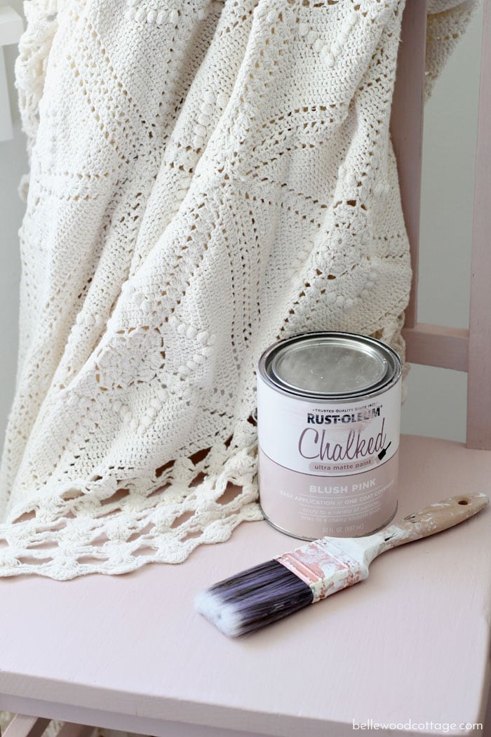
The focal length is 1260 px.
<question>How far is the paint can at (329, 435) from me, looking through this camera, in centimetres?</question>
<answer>I'd estimate 91.1 cm.</answer>
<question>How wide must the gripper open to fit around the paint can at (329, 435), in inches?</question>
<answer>About 4.1 in, judging by the image.</answer>
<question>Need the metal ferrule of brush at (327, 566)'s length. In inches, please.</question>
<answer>Roughly 2.5 in.</answer>
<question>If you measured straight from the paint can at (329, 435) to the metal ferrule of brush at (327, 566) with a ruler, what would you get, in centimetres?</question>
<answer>It comes to 9.4 cm.</answer>
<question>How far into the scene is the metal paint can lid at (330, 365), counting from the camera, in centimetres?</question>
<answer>Maybe 97.2 cm.</answer>
